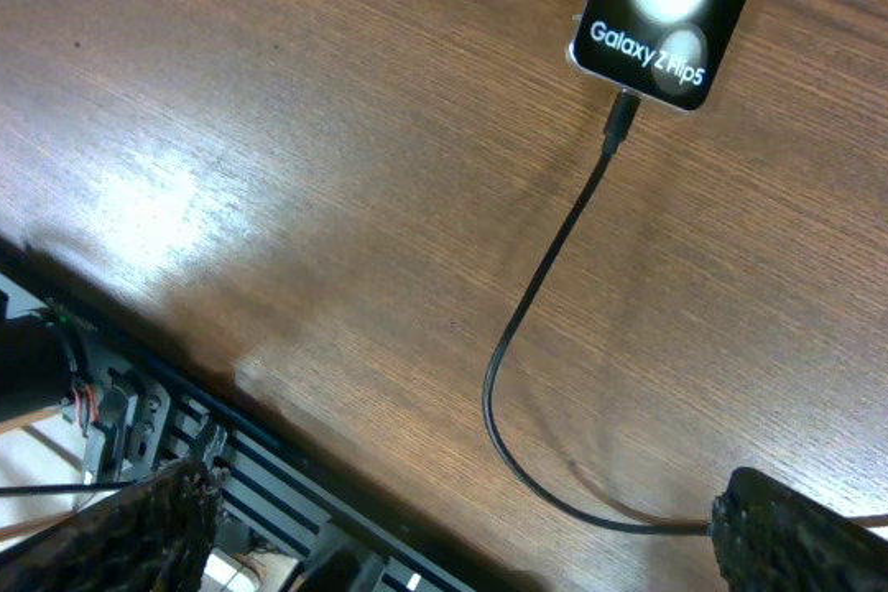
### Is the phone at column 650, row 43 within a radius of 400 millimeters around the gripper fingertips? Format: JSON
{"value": true}

